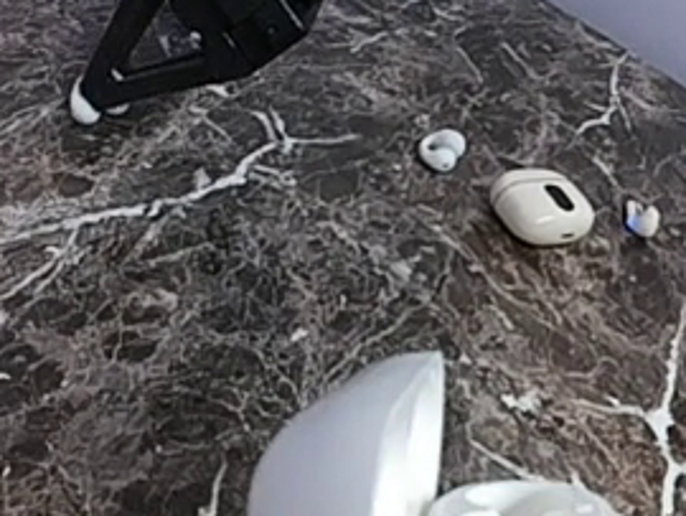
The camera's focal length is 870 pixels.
How far does the camera sit from the spot at x=494, y=85? No need to be exact. about 55 cm
How far does the camera sit from the spot at x=616, y=288? No need to be exact. about 43 cm
How far does the camera sit from the spot at x=196, y=273? No need to be exact. about 34 cm
How far does the camera sit from the spot at x=679, y=169? No need to be exact. about 56 cm
How far does the camera sit from the spot at x=387, y=423? No need to be exact. about 8 cm
How far does the camera sit from the spot at x=308, y=285? No need to be exact. about 35 cm
How far from the camera would you say the spot at x=52, y=359 is? No need to be exact. about 28 cm
